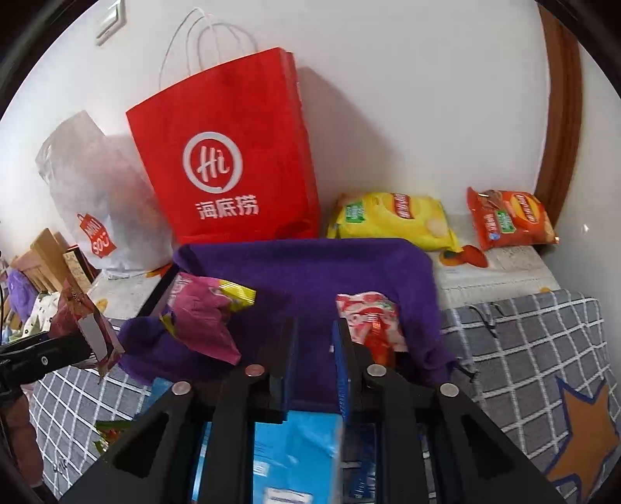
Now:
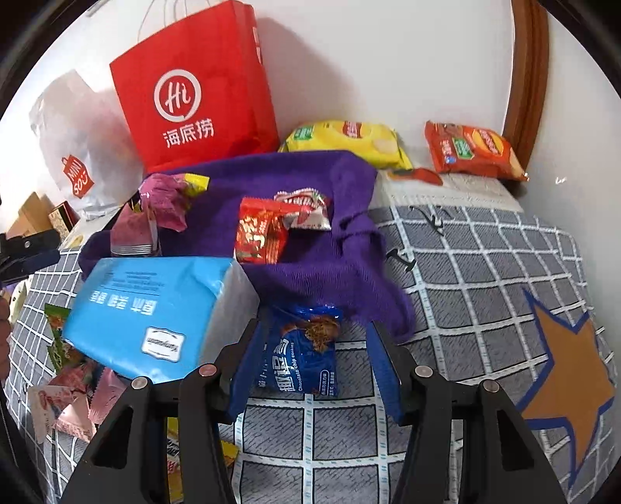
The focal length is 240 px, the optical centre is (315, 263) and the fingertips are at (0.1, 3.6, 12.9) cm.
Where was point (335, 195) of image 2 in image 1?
[402, 303]
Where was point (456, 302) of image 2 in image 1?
[505, 404]
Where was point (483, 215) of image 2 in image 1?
[527, 304]
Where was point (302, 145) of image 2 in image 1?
[355, 230]
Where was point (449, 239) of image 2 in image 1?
[501, 339]
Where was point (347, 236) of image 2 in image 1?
[429, 369]
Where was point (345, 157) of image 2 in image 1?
[403, 250]
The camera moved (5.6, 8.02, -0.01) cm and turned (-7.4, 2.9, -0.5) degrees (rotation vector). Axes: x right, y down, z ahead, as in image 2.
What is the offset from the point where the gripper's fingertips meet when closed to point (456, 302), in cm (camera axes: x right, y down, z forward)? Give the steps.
In image 1: (505, 404)
Lens distortion: too large to triangulate
Depth by eye ~ 15.9 cm
Right of the camera ~ 10.8 cm
Down from the camera ~ 3.0 cm
From the fingertips = (right, down, depth) - fingertips = (10.8, 3.0, 15.9) - (0.1, 3.6, 12.9) = (10.7, -0.6, 3.0) cm
Would the fingertips close on that exact spot? no
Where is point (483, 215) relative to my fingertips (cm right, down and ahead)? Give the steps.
In image 1: (527, 304)
Lens distortion: too large to triangulate
Depth by eye ~ 22.0 cm
Right of the camera ~ 19.2 cm
Down from the camera ~ -5.5 cm
From the fingertips = (right, down, depth) - fingertips = (19.2, -5.5, 22.0) - (0.1, 3.6, 12.9) = (19.1, -9.1, 9.1) cm
Would the fingertips close on that exact spot? no
